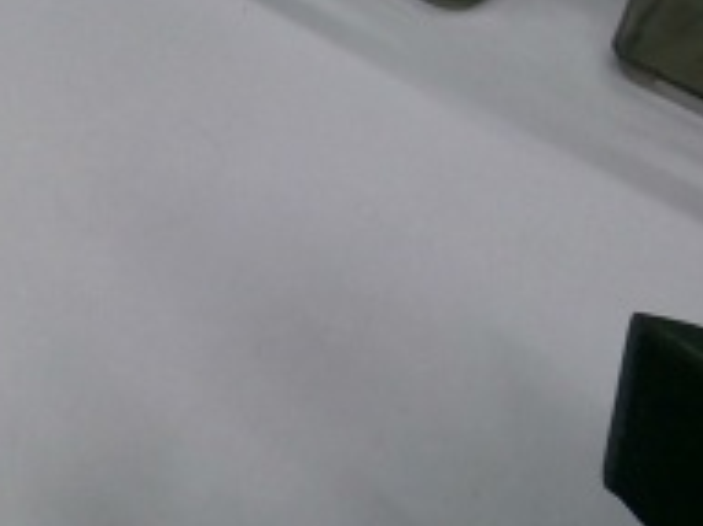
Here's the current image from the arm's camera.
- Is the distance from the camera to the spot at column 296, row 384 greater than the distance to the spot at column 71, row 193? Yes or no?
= No.
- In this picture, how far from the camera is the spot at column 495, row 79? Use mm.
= 204
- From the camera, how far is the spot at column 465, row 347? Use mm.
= 153
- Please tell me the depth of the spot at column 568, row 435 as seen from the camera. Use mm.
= 141
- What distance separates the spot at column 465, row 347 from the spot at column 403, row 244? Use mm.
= 27
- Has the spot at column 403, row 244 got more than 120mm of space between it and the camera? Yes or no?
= Yes.
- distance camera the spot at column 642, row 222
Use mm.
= 175
